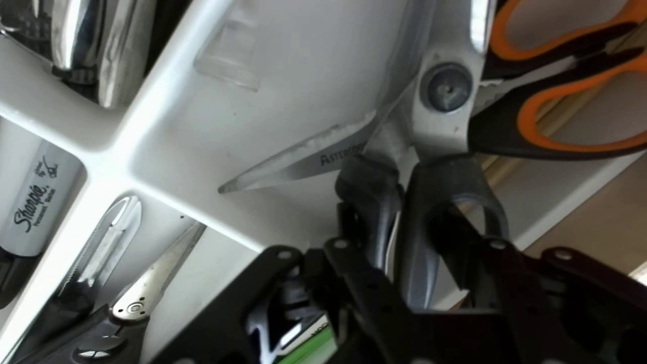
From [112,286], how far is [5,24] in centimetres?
15.7

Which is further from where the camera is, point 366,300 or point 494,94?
point 494,94

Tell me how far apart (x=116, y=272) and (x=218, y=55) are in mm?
156

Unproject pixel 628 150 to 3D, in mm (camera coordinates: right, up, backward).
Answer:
(130, 14, -160)

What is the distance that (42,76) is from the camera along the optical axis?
0.152 metres

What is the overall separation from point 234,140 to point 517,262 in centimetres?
14.3

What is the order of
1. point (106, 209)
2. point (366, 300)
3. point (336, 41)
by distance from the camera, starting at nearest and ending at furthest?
point (366, 300) < point (336, 41) < point (106, 209)

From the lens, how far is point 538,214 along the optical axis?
0.191m

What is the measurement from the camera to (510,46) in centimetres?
16.1

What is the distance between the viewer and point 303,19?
0.555 feet

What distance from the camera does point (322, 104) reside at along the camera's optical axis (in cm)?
19.0

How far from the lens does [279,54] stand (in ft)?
0.576

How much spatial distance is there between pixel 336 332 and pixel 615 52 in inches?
6.39

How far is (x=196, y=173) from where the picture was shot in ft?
0.600

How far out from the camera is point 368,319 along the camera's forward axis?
0.272 feet

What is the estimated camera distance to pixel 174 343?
82 mm

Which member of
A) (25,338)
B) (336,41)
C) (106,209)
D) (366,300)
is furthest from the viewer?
(25,338)

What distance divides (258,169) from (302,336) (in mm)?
138

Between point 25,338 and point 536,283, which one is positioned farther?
point 25,338

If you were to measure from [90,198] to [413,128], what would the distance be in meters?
0.148

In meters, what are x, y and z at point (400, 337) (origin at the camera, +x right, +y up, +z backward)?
(0.015, -0.031, -0.075)

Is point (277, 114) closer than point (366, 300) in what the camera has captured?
No

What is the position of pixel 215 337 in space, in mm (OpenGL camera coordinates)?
(-25, -35, -84)
